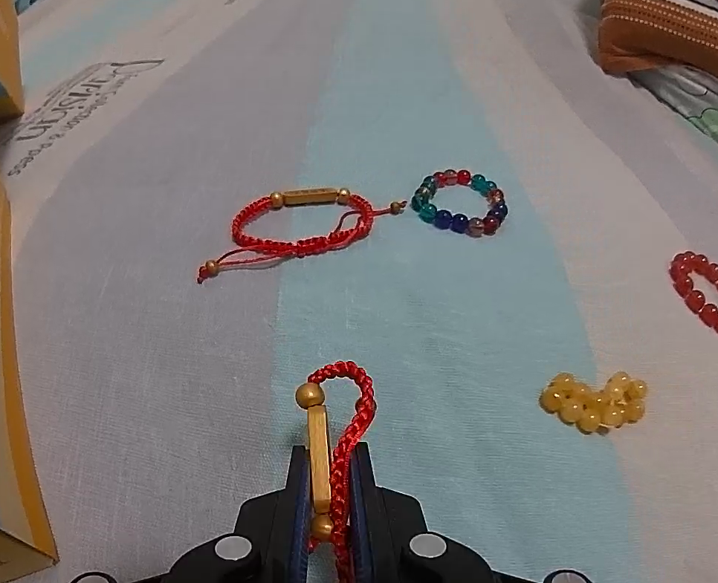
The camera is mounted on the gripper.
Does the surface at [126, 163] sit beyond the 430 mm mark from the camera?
No.
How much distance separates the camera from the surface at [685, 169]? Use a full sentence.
From where the picture was taken, the surface at [685, 169] is about 44.5 cm away.
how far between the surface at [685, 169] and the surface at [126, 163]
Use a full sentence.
The vector from the surface at [685, 169] to the surface at [126, 163] has a length of 58.5 cm.
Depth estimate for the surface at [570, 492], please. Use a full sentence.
The range from the camera to the surface at [570, 492] is 15.4 cm.
